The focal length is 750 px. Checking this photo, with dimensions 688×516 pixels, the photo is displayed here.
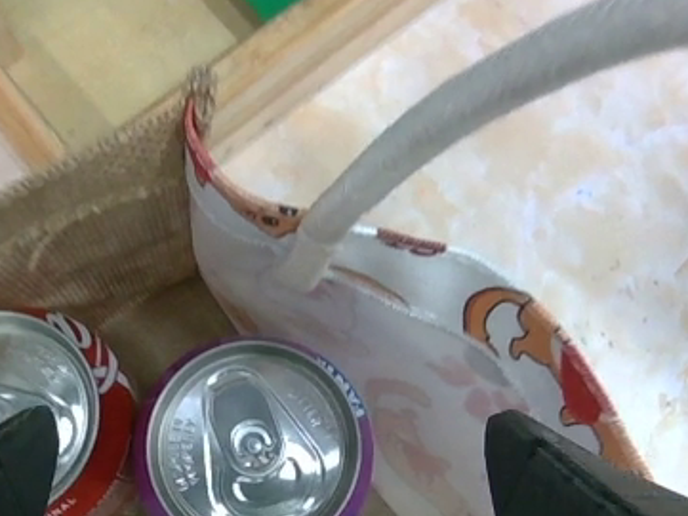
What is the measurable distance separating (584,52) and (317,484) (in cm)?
12.4

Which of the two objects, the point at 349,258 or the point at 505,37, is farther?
the point at 505,37

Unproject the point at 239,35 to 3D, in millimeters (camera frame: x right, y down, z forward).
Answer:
(-48, -101, 346)

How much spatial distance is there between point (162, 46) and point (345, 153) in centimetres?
9.6

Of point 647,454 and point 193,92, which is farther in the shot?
point 647,454

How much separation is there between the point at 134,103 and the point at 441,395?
0.195 m

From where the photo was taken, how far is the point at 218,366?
0.191m

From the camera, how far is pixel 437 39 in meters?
0.365

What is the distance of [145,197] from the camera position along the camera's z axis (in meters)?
0.186

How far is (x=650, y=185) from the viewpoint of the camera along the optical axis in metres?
0.353

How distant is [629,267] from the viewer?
0.339 meters

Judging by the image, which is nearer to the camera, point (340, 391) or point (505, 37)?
point (340, 391)

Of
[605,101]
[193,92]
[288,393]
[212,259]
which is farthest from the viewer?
[605,101]

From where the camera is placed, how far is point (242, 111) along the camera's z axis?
1.003ft

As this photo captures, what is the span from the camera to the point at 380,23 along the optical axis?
1.105ft

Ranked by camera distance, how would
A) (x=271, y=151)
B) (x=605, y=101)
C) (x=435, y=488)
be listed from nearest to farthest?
(x=435, y=488)
(x=271, y=151)
(x=605, y=101)

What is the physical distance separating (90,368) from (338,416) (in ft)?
0.216

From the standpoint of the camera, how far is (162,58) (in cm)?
33.9

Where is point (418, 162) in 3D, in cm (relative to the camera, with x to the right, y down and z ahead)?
(1.2, -1.6, 13.0)

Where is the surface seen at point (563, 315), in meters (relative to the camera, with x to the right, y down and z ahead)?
(0.093, 0.025, 0.328)

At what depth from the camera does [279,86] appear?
1.025 feet

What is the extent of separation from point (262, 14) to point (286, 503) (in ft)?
0.727

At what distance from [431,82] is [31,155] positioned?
0.183 meters
